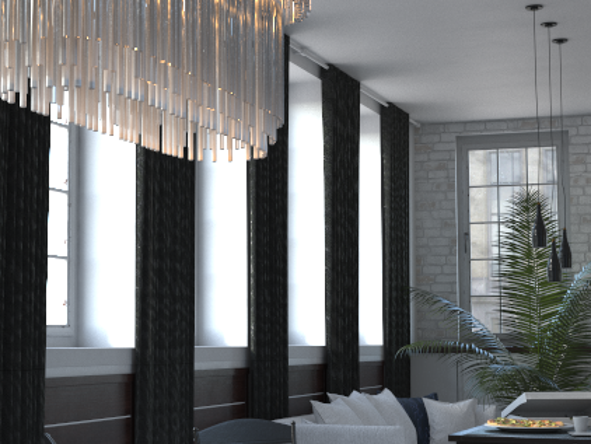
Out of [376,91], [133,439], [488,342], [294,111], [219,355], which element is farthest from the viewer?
[488,342]

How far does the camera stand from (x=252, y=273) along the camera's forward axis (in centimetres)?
773

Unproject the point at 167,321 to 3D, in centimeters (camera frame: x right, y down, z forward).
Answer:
(-68, 53, 655)

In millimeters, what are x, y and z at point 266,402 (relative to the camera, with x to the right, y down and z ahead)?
(-183, 1138, 7802)

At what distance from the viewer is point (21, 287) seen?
520 cm

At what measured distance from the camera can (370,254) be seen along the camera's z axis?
10.8 meters

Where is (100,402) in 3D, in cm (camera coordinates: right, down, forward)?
(-95, 88, 597)

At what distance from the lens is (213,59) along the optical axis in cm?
254

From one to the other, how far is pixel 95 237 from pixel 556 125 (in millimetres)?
6301

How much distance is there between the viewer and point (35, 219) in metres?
5.36

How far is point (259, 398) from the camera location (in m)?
7.69

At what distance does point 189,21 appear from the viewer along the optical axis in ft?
7.87

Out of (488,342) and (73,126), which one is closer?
(73,126)

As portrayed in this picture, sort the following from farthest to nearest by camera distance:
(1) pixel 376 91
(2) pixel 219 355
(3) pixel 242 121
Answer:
(1) pixel 376 91 > (2) pixel 219 355 > (3) pixel 242 121

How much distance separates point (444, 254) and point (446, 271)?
0.16 m

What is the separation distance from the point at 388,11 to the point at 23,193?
339 centimetres

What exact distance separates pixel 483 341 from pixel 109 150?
5026 mm

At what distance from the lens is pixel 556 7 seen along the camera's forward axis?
787cm

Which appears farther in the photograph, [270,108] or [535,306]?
[535,306]

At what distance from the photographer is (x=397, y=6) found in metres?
7.76

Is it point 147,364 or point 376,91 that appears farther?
point 376,91

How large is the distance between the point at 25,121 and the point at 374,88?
210 inches

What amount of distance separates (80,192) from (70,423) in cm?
138
